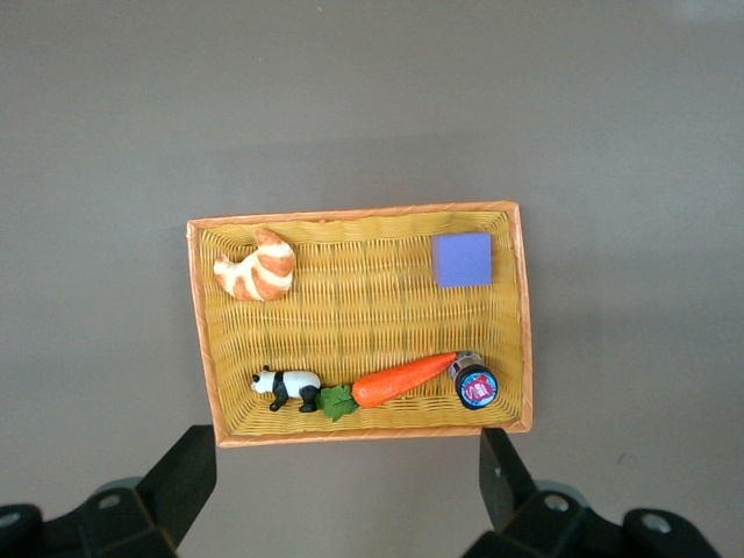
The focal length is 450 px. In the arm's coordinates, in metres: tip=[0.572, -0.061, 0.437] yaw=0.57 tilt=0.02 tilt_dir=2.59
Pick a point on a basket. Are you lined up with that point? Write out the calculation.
Basket: pixel (363, 310)
Spot straight below the gripper: (371, 307)
Gap right in the picture ≈ -0.011 m
Gap up in the picture ≈ -0.005 m
Picture right, in the arm's axes = (cos(yaw), sin(yaw)) = (cos(0.57), sin(0.57)) = (0.842, 0.540)
Picture up, in the arm's axes = (-sin(yaw), cos(yaw)) = (-0.540, 0.842)
Move = gap right · picture right + gap up · picture up = -0.011 · (0.842, 0.540) + (-0.005) · (-0.540, 0.842) = (-0.007, -0.010) m
Goal = tip + move = (0.572, -0.061) + (-0.007, -0.010) = (0.565, -0.071) m
Distance to move = √((-0.007)² + (-0.010)²) = 0.012 m
Lined up (within 0.02 m)? 0.012 < 0.02, so yes
